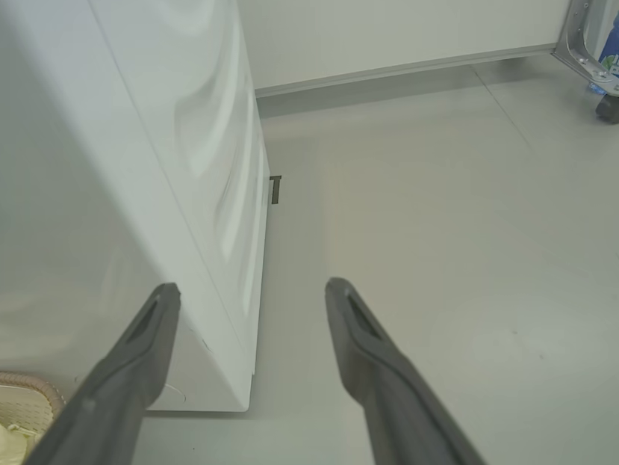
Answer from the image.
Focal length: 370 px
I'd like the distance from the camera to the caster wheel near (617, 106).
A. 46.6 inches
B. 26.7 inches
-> B. 26.7 inches
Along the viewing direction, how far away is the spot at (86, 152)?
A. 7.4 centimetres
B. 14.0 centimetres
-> B. 14.0 centimetres
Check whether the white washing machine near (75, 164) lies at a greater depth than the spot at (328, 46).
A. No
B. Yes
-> A. No
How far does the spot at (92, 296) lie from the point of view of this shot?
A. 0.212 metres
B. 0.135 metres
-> A. 0.212 metres
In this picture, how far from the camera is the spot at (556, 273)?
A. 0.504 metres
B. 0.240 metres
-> A. 0.504 metres
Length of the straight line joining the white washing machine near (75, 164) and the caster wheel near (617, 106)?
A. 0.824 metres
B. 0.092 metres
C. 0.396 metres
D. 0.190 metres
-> A. 0.824 metres
